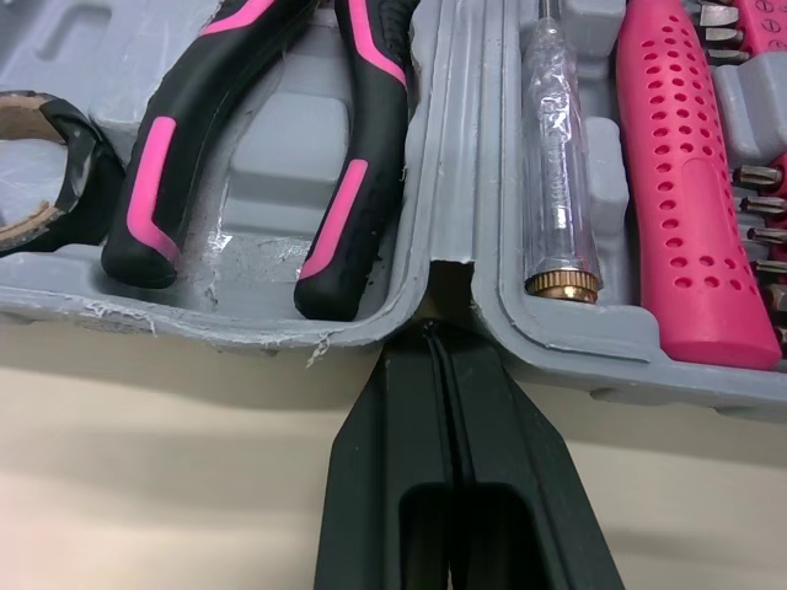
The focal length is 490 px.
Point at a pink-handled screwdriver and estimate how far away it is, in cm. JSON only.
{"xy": [688, 183], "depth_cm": 9.7}
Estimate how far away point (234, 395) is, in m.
0.093
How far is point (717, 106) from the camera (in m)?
0.114
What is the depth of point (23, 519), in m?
0.085
